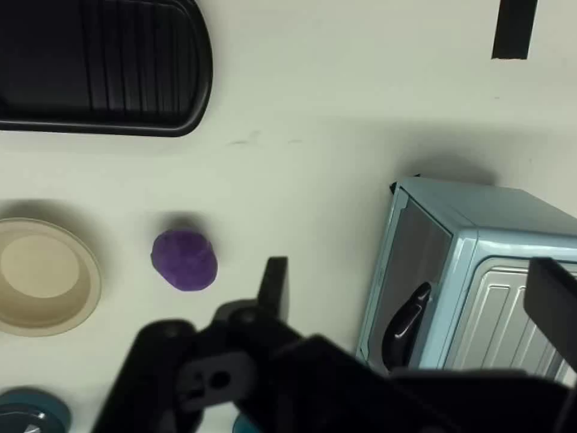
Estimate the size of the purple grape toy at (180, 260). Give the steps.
True size ≈ 7.5 cm
Opposite edges: (151, 260), (216, 260)
Size in the image = 216 - 151 = 65 px
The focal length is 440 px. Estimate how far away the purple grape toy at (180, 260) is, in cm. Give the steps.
Depth = focal length · true size / size in the image = 440 · 7.5 / 65 = 50.8 cm
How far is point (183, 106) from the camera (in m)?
0.496
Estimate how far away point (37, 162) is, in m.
0.503
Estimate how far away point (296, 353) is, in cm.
9.3
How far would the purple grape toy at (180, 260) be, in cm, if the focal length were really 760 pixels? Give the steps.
Depth = focal length · true size / size in the image = 760 · 7.5 / 65 = 87.7 cm
